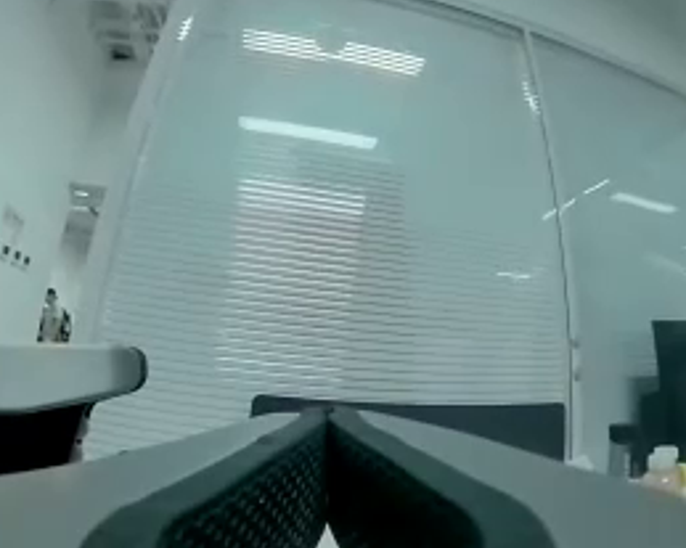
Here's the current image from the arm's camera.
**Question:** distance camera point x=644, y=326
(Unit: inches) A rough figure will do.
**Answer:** 47 in.

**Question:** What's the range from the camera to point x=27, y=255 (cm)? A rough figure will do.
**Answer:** 214 cm.

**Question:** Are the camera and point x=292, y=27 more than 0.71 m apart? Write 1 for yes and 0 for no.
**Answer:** 1

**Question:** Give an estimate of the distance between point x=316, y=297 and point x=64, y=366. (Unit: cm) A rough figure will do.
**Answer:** 80 cm.

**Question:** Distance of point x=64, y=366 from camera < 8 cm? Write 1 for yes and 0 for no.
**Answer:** 0

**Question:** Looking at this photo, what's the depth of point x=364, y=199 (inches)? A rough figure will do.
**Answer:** 41 in.

